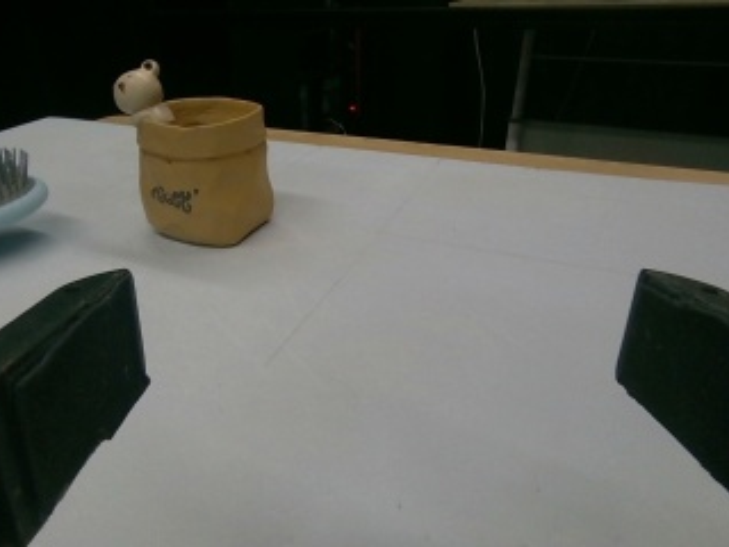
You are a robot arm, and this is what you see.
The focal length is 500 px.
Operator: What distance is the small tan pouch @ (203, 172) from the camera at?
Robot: Estimated at 284 mm.
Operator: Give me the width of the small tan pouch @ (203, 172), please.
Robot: My estimate is 78 mm.
